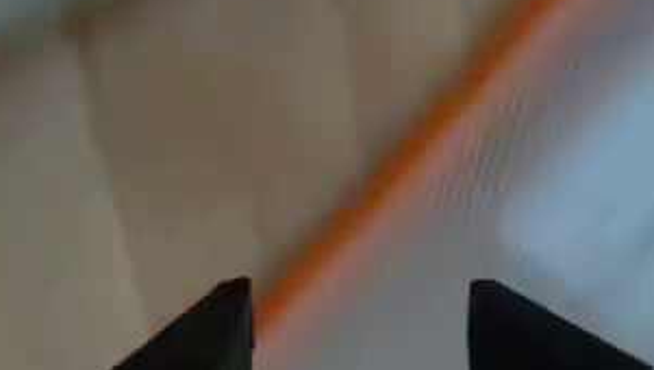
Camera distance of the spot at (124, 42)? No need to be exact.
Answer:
229 millimetres.
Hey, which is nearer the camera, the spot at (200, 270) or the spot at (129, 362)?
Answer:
The spot at (129, 362).
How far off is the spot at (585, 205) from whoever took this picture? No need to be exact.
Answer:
263 millimetres.
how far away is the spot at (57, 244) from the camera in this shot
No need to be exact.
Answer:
236 millimetres.
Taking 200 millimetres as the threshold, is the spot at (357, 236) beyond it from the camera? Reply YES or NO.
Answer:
YES.
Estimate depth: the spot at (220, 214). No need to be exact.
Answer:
241 millimetres.
